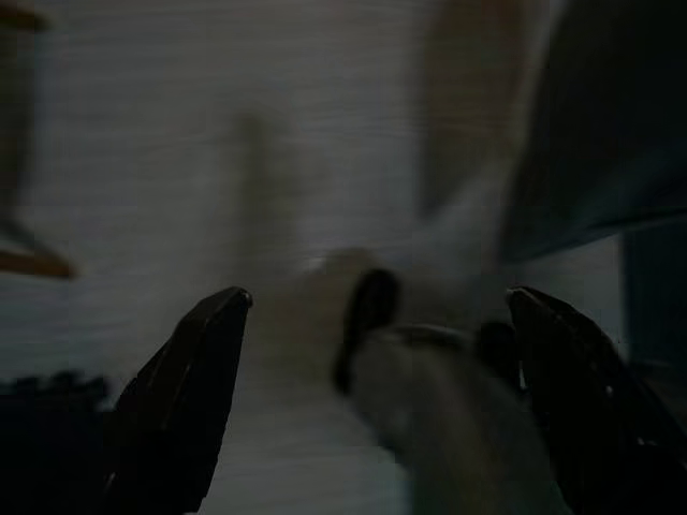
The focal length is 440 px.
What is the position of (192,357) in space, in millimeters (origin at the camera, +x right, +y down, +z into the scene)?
(-27, 18, 77)

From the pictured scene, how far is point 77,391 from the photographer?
61.4 centimetres

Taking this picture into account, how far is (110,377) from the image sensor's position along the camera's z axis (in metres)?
0.626

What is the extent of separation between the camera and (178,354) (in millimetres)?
78

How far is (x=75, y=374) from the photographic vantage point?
2.042 feet

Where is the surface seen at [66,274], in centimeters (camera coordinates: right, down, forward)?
(-41.1, 2.7, 63.5)

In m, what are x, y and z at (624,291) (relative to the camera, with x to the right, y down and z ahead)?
(0.420, 0.054, 0.662)

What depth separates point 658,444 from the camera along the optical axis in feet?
0.212

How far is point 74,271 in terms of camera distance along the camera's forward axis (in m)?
0.637

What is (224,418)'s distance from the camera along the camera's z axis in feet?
0.295

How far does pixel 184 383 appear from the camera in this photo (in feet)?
0.240

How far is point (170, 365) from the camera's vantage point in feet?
0.248
